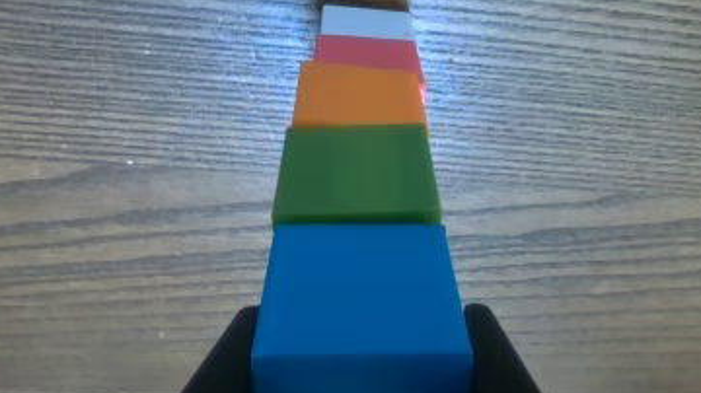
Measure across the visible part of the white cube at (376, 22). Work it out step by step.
Physical span ≈ 2.5 cm
Endpoints: (321, 18), (410, 25)
Apparent span = √((410 - 321)² + (25 - 18)²) = 89 px
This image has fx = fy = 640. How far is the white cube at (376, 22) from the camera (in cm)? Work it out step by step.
Distance = focal length × physical span / apparent span = 640 × 2.5 / 89 = 18.0 cm
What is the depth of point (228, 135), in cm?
20.6
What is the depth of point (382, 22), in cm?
18.0
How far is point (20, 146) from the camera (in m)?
0.207
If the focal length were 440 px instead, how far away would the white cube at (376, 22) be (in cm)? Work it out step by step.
Distance = focal length × physical span / apparent span = 440 × 2.5 / 89 = 12.4 cm
